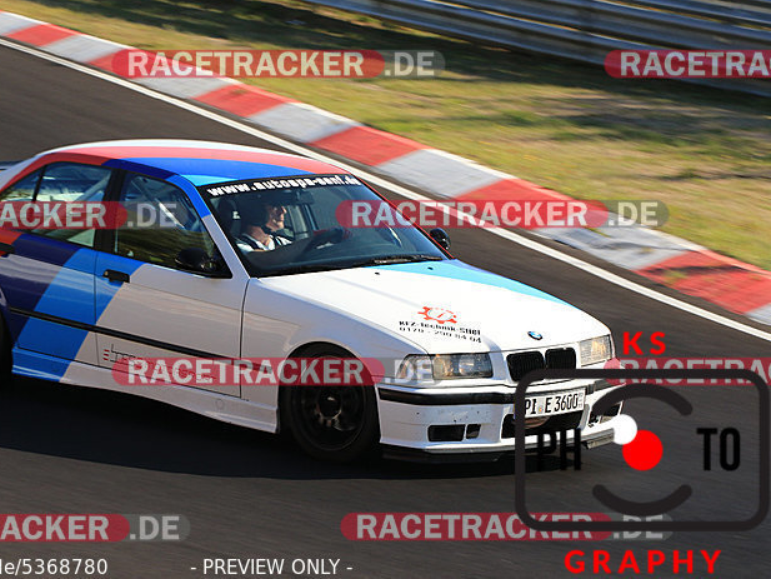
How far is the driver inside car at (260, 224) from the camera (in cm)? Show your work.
Edge pixels: (261, 198), (261, 250)
Real size ≈ 28.5 cm
Apparent size = 250 − 198 = 52 px
Focal length ≈ 2740 px
Distance from the camera = focal length × real size ÷ apparent size = 2740 × 28.5 ÷ 52 = 1501.7 cm
